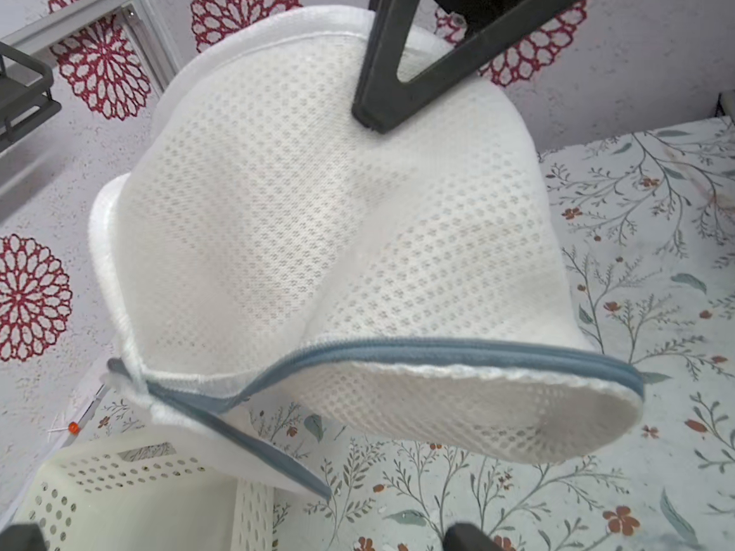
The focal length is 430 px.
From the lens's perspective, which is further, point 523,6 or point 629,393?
point 523,6

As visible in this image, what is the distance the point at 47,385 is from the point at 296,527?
1.422 feet

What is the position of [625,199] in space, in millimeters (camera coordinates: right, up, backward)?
(271, 75, -577)

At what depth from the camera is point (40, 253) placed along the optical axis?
1.704ft

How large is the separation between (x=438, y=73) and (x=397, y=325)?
0.086 meters

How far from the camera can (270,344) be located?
0.170 meters

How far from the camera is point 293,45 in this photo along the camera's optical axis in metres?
0.164

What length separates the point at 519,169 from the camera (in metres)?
0.157

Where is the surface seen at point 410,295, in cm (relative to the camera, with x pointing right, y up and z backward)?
(1.1, -0.6, -13.2)

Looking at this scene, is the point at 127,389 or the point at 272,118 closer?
the point at 272,118

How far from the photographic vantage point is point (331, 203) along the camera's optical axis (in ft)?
0.524

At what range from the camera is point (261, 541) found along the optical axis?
327 millimetres

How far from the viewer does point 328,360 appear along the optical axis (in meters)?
0.125

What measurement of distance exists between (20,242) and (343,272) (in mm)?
583

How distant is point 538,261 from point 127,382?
0.177m

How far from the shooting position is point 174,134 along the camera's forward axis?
0.559 feet

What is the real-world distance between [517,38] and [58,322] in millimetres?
639

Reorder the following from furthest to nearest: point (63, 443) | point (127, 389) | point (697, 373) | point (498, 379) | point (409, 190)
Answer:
point (63, 443), point (697, 373), point (127, 389), point (409, 190), point (498, 379)

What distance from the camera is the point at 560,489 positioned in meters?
0.354

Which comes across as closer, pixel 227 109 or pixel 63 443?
pixel 227 109

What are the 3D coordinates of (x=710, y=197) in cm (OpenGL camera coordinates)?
(32.8, 7.0, -54.6)

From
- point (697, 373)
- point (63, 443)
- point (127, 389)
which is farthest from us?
point (63, 443)

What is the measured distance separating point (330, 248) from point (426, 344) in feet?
0.174
